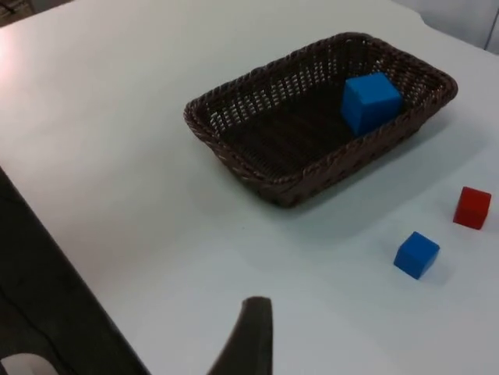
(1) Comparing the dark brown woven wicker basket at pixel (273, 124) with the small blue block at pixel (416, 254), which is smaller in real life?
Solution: the small blue block
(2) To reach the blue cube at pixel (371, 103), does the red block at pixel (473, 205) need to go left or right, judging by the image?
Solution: left
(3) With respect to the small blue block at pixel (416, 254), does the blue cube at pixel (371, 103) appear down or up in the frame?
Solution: up
